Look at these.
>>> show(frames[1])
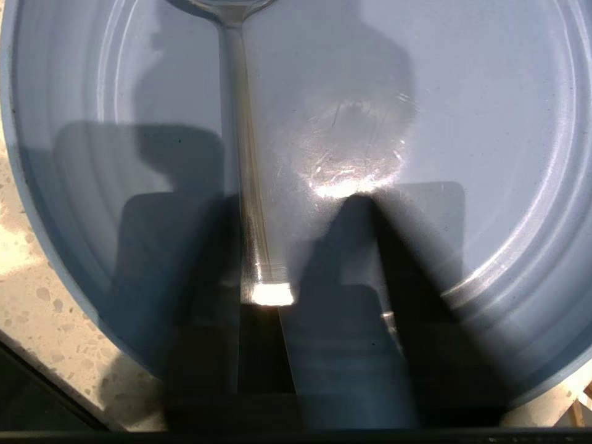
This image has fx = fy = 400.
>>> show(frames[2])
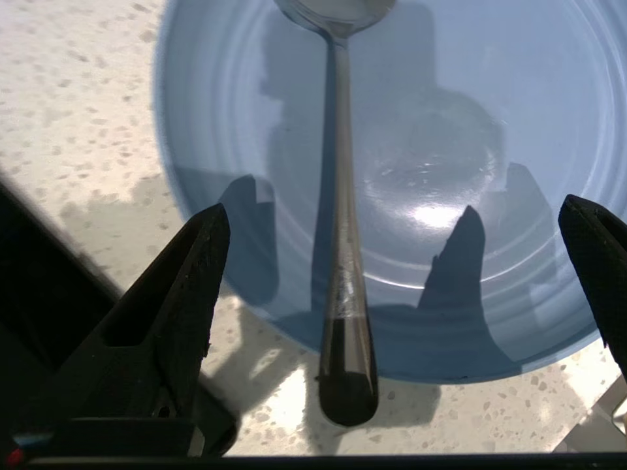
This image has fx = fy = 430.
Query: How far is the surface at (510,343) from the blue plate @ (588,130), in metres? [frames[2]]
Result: ~0.091 meters
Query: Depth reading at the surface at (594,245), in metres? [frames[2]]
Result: Around 0.078 meters.
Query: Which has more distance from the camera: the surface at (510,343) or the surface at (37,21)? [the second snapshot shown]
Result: the surface at (37,21)
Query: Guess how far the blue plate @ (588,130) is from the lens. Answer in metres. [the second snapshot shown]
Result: Maybe 0.160 meters.
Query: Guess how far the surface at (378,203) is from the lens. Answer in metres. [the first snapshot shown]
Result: It's about 0.134 meters away.
